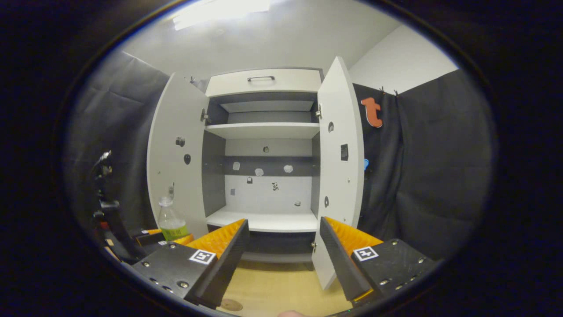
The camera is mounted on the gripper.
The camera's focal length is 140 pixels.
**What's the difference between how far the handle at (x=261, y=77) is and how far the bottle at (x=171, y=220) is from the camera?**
8.8 inches

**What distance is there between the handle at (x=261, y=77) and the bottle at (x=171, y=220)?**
26.8 inches

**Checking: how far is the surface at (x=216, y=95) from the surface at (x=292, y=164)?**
21.4 inches

